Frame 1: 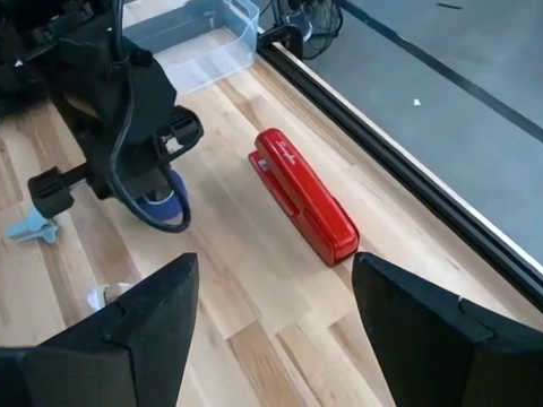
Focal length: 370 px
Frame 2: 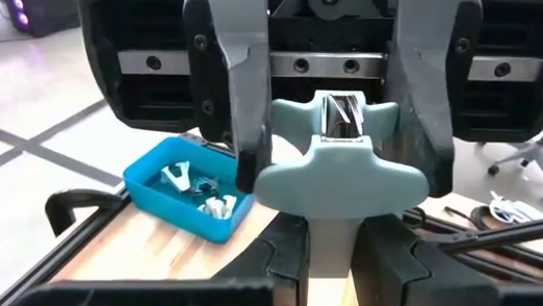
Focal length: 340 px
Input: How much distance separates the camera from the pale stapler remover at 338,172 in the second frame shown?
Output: 68mm
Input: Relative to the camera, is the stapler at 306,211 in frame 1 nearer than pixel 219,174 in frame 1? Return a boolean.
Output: true
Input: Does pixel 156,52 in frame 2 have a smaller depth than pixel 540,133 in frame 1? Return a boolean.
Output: true
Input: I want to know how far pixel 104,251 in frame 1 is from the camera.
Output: 406mm
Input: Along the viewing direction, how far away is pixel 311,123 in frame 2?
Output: 87mm
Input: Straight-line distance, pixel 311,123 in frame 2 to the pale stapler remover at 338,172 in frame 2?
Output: 22mm
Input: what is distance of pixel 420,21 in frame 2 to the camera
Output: 108mm
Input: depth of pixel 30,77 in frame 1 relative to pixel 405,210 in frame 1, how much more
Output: 96mm
